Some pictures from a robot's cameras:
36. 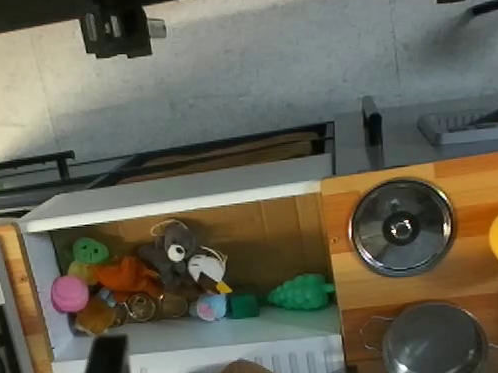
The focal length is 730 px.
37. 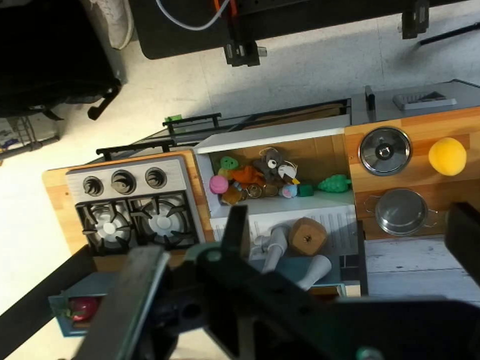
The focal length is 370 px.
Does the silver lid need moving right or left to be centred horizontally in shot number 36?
Left
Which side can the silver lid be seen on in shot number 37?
Right
